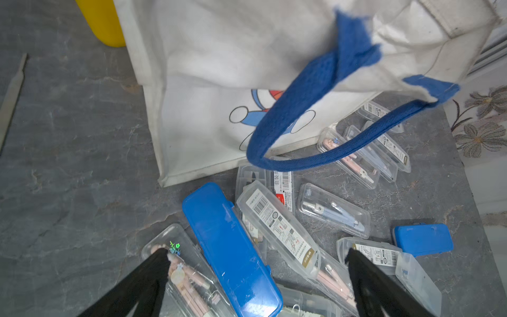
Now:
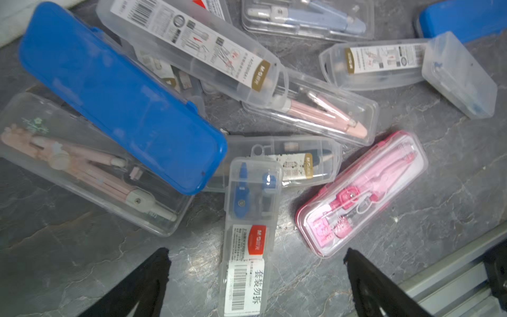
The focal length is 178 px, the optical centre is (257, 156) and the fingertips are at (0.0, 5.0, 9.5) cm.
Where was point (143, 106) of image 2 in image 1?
[243, 263]
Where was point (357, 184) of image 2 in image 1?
out of view
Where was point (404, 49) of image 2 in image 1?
[385, 252]
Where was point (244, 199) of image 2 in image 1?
out of view
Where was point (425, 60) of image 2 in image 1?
[397, 264]
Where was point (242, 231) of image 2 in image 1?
out of view
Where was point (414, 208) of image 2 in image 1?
out of view
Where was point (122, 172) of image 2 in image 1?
[208, 296]
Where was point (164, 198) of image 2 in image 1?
out of view
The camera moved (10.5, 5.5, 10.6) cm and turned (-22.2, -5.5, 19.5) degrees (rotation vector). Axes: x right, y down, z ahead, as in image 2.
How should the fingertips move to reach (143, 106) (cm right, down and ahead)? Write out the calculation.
Same point in image 1: (243, 263)
Lens distortion: small
With the camera's turn undone = (243, 263) rotated by (22.2, 5.5, -19.5) degrees = (282, 181)
Parallax in x = 282 - 143 = 139 px
Pixels from centre = 282 - 257 = 25 px
Depth = (focal length · move right - pixels from centre · move ahead) / parallax = (178 · 10.5 - 25 · 10.6) / 139 = (1869 - 265) / 139 = 1604 / 139 = 11.5 cm
Right of the camera ≈ -7.4 cm
Down from the camera ≈ -3.0 cm
From the fingertips = (right, down, depth) - fingertips = (-7.4, -3.0, 11.5) - (0.0, 5.0, 9.5) = (-7.4, -8.0, 2.0) cm
Between the fingers? no
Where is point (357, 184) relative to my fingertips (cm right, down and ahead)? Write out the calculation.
Same point in image 1: out of view, so can't triangulate
Depth ≈ 17.3 cm
Right of the camera ≈ 9.7 cm
Down from the camera ≈ 2.5 cm
From the fingertips = (right, down, depth) - fingertips = (9.7, 2.5, 17.3) - (0.0, 5.0, 9.5) = (9.7, -2.5, 7.8) cm
Between the fingers? no
